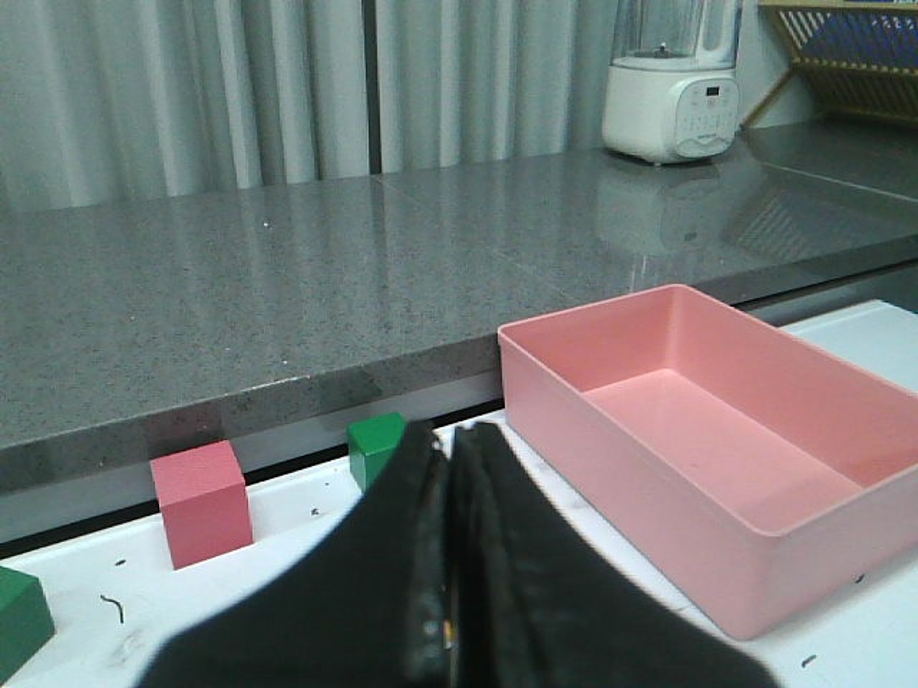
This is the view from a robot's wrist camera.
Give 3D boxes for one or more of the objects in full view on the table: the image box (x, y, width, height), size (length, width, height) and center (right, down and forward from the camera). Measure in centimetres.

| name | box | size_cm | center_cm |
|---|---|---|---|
| red block | [151, 441, 101, 128] | [6.0, 5.9, 5.8] | [-19.7, 12.3, 55.3] |

